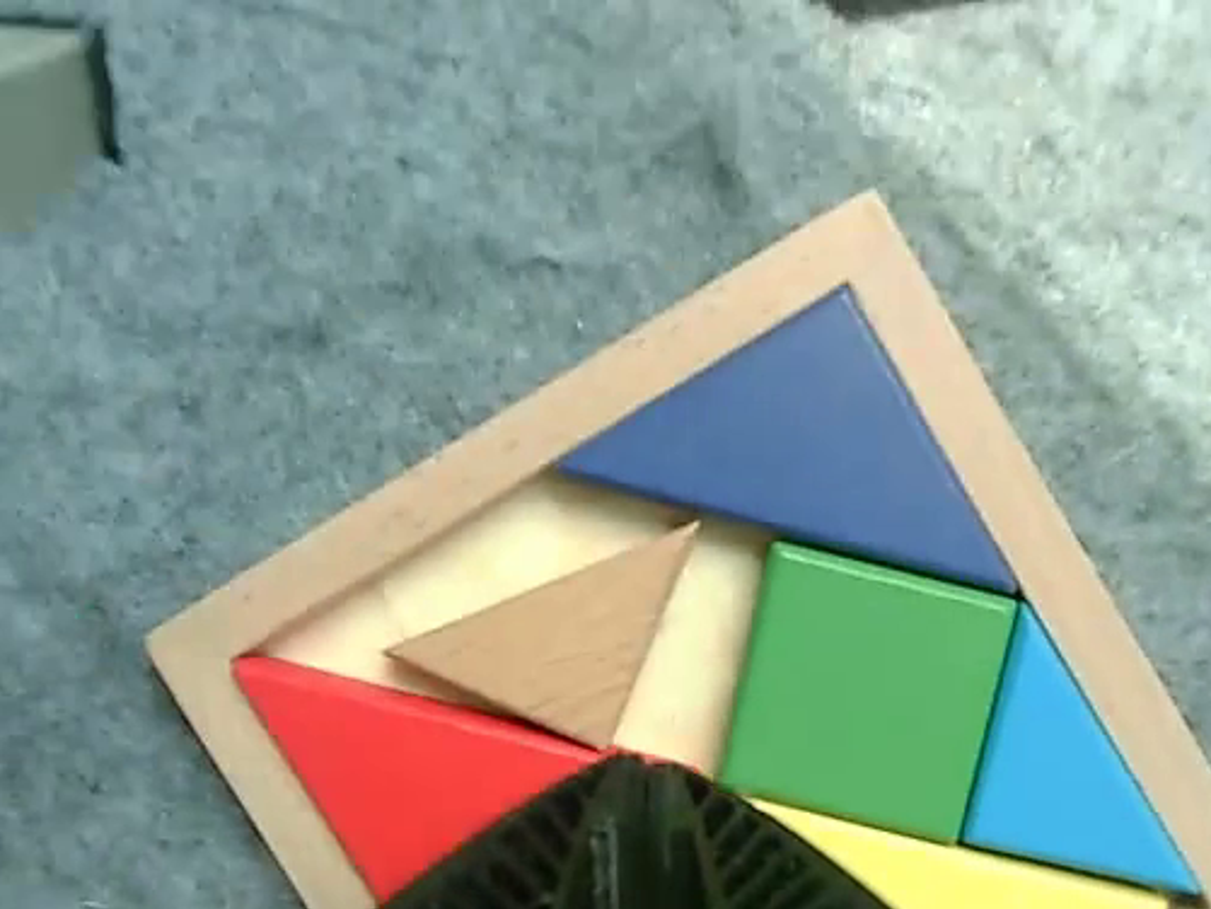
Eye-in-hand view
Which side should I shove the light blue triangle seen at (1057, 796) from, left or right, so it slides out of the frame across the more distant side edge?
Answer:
right
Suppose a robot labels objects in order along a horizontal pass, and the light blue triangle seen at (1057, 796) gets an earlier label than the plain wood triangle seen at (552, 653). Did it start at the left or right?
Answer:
right
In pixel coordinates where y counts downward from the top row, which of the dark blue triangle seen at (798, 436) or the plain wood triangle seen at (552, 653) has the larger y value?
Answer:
the plain wood triangle
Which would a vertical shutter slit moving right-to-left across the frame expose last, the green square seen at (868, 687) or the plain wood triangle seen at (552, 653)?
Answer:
the plain wood triangle
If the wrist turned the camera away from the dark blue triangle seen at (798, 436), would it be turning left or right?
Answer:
left
